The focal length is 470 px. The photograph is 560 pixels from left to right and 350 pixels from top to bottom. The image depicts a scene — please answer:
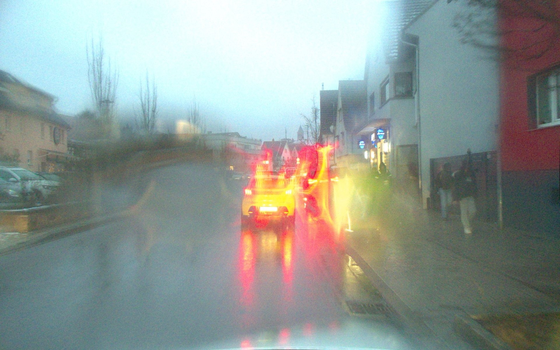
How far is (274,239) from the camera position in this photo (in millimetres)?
14048

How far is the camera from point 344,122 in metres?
43.8

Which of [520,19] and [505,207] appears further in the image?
[505,207]

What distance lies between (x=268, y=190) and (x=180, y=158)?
2111 inches

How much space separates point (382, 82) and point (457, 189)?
15.5 meters

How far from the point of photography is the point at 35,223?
36.3ft

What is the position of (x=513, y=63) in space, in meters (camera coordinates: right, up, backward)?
(1.84, 0.83, -3.77)

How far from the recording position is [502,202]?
11534 mm

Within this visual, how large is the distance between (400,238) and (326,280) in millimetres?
4228

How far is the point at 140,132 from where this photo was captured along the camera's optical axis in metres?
24.4

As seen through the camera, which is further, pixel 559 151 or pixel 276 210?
pixel 276 210

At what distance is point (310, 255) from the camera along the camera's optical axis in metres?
8.98

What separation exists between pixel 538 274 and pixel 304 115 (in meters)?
24.9

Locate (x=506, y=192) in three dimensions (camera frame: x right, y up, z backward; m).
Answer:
(5.43, -0.47, -11.53)

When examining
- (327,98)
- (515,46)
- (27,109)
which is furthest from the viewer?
(327,98)

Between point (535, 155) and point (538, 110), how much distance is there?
1.04 m

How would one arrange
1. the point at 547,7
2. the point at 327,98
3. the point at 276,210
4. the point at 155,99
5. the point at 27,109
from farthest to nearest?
the point at 327,98
the point at 27,109
the point at 155,99
the point at 276,210
the point at 547,7

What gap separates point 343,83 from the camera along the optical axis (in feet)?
154

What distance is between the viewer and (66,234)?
36.8 ft

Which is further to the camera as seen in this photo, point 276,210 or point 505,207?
point 276,210

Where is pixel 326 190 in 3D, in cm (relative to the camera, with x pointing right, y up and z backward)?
(226, -95, -2545)

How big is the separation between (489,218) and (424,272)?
699 cm

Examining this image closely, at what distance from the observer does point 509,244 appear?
9163mm
